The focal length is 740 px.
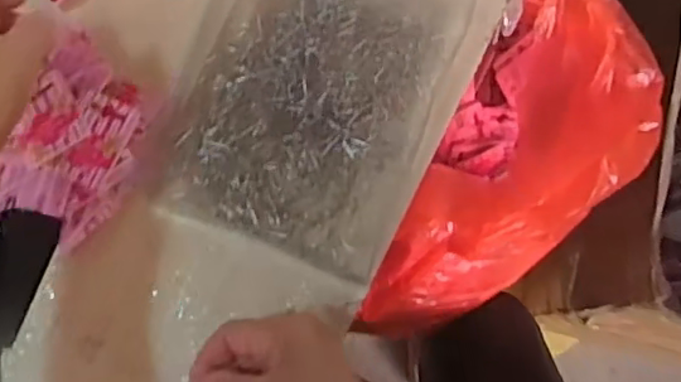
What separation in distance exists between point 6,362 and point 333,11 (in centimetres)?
32.9

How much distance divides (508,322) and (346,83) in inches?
14.09

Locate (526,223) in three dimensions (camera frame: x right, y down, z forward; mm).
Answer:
(146, 24, 593)

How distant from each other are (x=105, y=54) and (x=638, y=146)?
18.70 inches

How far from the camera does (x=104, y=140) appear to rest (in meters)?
0.51

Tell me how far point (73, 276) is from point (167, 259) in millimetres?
64

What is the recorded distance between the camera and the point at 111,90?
0.52m

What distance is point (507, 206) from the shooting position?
596 millimetres

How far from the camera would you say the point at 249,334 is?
0.44 m

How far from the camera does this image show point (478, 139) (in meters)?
0.72

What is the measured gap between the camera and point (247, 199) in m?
0.52

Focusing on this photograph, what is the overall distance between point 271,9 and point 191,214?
0.16 meters

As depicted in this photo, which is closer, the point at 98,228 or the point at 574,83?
the point at 98,228

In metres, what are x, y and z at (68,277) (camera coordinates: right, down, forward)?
(-0.187, 0.059, 0.512)

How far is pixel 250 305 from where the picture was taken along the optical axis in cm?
51.5

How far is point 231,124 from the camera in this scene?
0.53m

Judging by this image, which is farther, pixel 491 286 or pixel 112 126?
pixel 491 286

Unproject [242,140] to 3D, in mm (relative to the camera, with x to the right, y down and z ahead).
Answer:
(-70, -37, 525)

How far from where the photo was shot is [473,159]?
28.78 inches

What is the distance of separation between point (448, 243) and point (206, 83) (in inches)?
9.12

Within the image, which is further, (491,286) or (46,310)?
(491,286)
